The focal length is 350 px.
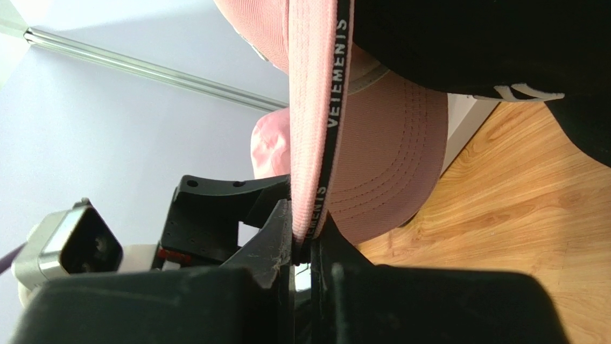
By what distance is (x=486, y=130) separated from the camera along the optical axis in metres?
0.381

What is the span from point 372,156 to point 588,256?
18.8 cm

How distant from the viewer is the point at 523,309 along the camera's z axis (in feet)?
0.104

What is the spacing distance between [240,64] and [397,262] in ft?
2.099

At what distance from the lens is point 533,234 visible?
281 mm

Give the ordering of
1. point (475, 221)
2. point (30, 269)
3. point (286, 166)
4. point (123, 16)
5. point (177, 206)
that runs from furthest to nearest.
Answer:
point (123, 16) > point (286, 166) > point (475, 221) > point (177, 206) > point (30, 269)

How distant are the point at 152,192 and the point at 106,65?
0.392 m

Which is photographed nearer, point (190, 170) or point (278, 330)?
point (278, 330)

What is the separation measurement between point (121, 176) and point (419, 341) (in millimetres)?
992

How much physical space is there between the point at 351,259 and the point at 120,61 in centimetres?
106.5

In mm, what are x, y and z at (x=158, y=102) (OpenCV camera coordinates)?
(-414, -195, 979)

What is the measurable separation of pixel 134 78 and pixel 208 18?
0.353 m

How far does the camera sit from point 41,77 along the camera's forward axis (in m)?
0.930

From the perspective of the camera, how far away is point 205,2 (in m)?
0.728

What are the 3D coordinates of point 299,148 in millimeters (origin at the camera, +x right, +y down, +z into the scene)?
(-2, -6, 96)

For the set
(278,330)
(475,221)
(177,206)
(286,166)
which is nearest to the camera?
(278,330)

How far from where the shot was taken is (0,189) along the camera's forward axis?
0.826 meters

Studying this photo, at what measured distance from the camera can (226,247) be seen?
0.234 m

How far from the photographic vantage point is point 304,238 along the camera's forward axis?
103mm

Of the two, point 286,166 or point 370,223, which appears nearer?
point 370,223

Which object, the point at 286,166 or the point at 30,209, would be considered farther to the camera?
the point at 30,209

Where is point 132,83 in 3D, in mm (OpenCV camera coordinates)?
(-488, -250, 978)

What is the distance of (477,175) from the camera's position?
1.238ft
